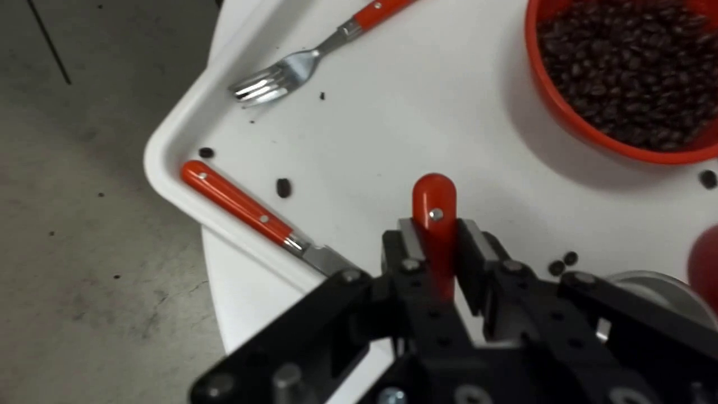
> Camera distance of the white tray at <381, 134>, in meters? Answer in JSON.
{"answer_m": 0.300}
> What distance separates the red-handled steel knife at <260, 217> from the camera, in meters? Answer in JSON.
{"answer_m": 0.275}
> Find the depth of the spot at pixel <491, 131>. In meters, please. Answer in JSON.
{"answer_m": 0.304}
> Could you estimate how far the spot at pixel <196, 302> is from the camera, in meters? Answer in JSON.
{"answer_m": 0.919}
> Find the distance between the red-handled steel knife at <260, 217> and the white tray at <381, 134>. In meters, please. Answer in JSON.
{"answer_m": 0.105}
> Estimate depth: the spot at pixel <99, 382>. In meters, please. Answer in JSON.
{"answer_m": 0.883}
